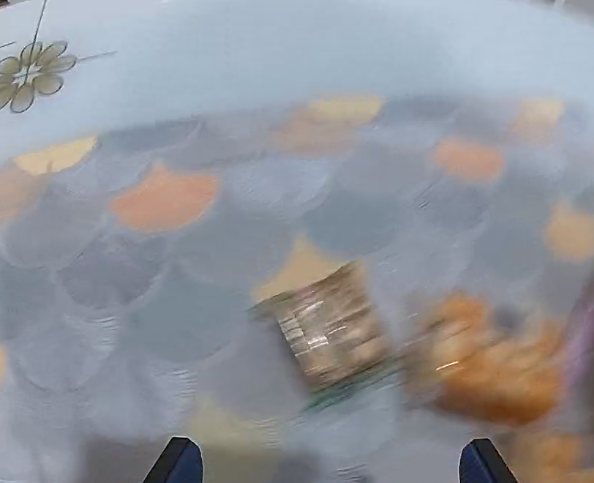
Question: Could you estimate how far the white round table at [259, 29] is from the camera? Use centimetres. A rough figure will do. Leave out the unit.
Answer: 33

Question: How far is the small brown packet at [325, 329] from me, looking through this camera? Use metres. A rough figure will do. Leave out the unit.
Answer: 0.20

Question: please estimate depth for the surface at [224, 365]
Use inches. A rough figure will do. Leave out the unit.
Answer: 8

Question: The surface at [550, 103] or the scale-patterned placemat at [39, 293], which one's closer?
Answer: scale-patterned placemat at [39, 293]

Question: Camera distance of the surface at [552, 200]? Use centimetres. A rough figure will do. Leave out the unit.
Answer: 29

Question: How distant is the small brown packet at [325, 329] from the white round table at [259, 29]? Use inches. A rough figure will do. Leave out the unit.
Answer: 10

